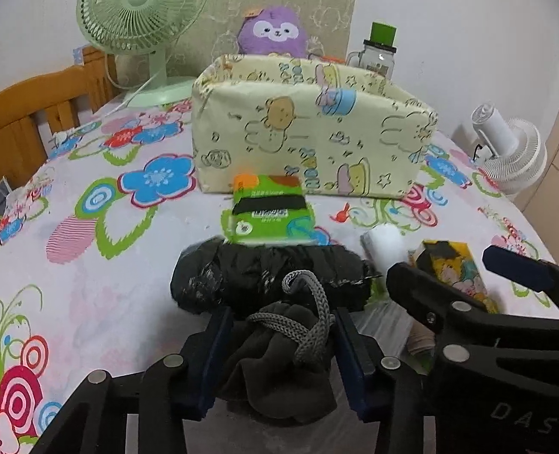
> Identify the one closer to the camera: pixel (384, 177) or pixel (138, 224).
pixel (138, 224)
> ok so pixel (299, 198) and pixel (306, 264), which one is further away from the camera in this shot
pixel (299, 198)
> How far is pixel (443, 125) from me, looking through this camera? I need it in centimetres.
69.2
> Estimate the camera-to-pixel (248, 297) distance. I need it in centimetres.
12.2
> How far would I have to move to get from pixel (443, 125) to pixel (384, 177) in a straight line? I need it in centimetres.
71.0
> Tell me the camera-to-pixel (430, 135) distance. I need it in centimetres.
18.9
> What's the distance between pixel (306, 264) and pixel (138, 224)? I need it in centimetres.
14.2
